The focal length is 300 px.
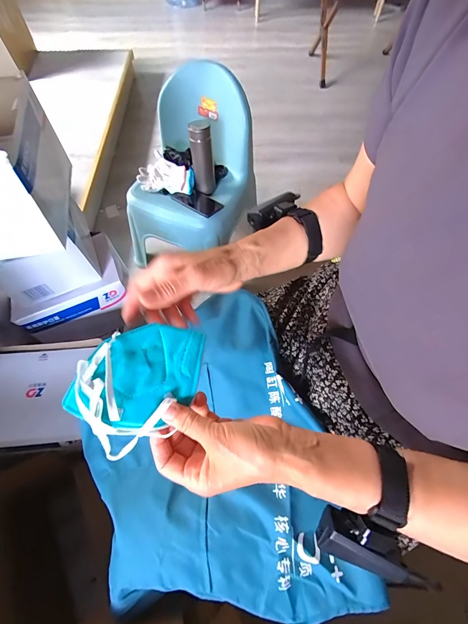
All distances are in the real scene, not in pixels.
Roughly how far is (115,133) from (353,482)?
5.806 ft

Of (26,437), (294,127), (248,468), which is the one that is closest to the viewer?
(248,468)

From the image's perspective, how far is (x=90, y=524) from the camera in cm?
75.0

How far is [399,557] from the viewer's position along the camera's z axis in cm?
24.5

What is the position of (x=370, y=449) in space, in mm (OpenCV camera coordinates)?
(121, 123, 266)

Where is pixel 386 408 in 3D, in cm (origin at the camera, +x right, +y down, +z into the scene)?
(16.8, 10.7, 33.0)

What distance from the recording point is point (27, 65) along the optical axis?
61.51 inches

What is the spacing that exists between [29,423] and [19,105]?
53.7 centimetres

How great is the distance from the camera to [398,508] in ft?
0.781

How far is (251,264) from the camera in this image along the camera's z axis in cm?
33.7

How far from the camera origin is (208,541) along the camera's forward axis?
1.148ft

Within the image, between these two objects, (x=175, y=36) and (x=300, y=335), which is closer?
(x=300, y=335)

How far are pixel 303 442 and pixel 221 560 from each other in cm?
21.1

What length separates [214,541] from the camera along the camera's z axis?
0.349 metres

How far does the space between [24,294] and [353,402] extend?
2.245 feet

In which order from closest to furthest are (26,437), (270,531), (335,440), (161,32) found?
(335,440) → (270,531) → (26,437) → (161,32)

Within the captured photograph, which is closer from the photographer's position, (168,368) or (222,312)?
(168,368)

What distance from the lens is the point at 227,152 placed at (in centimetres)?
95.7

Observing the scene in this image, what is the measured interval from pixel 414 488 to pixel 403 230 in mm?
208

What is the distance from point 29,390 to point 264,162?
1.321m

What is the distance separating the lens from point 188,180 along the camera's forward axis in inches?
35.27

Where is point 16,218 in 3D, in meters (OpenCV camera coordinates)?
(-0.334, -0.144, 0.463)

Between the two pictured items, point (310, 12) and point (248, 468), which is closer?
point (248, 468)
